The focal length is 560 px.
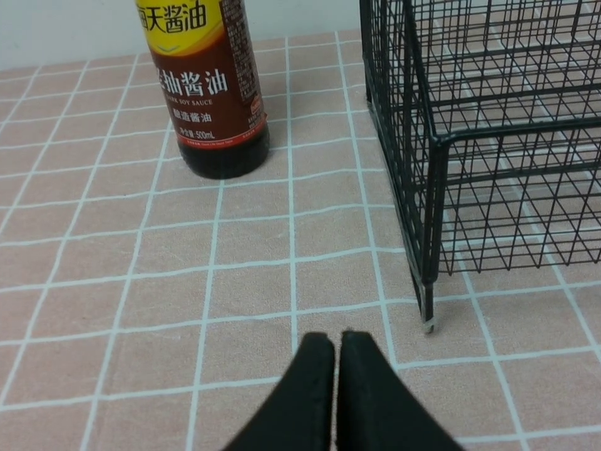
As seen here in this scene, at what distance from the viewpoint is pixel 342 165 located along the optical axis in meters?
0.403

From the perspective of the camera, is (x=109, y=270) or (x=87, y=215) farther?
(x=87, y=215)

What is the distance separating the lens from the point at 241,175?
40.6 cm

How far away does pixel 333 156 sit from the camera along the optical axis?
41.1cm

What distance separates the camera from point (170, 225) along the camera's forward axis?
0.376 m

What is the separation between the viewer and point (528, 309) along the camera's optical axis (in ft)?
0.965

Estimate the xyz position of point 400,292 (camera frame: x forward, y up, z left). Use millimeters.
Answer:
(313, -37, -56)

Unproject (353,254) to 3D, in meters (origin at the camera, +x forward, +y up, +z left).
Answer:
(0.339, -0.017, -0.032)

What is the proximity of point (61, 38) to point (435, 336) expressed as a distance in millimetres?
468

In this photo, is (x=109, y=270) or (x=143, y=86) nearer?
(x=109, y=270)

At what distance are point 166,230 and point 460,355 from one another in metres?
0.201

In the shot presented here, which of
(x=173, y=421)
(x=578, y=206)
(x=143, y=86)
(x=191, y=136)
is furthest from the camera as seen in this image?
(x=143, y=86)

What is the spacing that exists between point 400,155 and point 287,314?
10.9 cm

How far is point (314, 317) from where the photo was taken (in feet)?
1.005

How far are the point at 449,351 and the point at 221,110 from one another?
207 mm

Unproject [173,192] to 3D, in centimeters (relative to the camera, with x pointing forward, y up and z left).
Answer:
(40.1, 2.3, 8.9)

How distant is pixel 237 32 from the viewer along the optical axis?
1.148ft

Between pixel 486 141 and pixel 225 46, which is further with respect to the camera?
pixel 486 141

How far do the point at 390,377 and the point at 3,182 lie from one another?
0.415 m

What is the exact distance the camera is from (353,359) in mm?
100

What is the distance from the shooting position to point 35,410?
283 millimetres

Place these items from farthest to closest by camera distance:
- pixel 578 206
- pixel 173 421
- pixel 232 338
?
pixel 578 206
pixel 232 338
pixel 173 421

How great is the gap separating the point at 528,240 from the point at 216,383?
0.193 m
